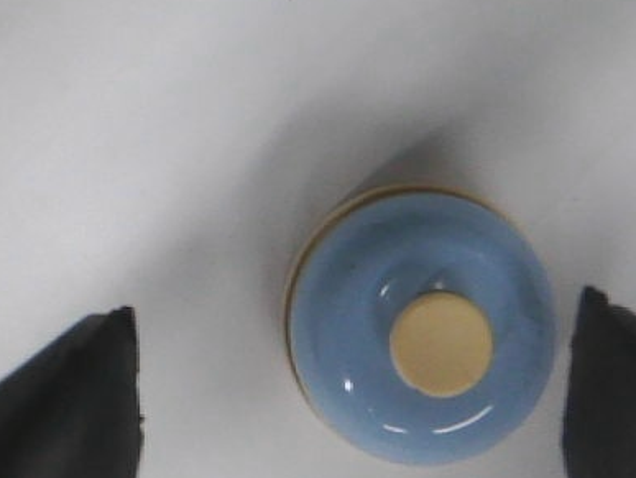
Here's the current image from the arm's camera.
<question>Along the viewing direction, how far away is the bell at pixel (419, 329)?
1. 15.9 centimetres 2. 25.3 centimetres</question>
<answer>1</answer>
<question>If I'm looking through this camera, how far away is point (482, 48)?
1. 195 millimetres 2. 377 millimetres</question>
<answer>1</answer>
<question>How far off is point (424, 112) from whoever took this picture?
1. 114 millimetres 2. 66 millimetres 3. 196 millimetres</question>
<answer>3</answer>
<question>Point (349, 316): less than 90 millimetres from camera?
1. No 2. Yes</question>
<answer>1</answer>
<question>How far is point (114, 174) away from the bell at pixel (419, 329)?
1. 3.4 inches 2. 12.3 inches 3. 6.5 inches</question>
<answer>1</answer>
